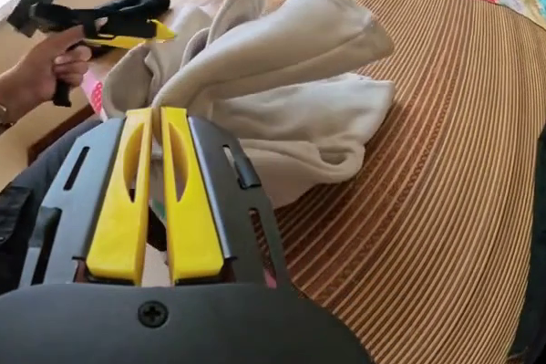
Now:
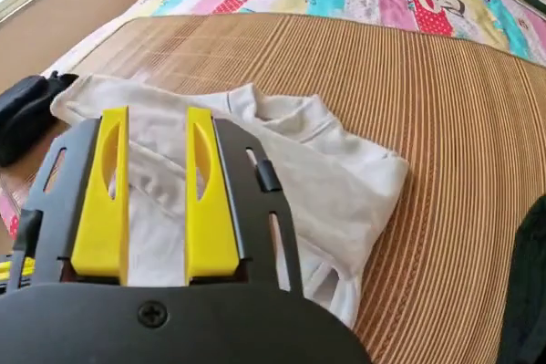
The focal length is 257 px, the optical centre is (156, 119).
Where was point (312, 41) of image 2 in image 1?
out of view
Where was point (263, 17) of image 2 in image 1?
out of view
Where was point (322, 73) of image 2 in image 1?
[372, 3]
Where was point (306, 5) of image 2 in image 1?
out of view
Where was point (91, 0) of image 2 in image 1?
out of view
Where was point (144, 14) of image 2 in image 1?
out of view
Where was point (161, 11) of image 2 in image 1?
out of view
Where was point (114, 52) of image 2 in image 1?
out of view
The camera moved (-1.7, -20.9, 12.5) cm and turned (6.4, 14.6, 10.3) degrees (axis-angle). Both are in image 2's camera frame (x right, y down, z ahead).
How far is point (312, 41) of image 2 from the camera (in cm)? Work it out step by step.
Same point in image 1: out of view, so can't triangulate
Depth by eye ≈ 58.2 cm
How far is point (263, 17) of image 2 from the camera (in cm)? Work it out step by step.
Same point in image 1: out of view, so can't triangulate
Depth by eye ≈ 74.6 cm
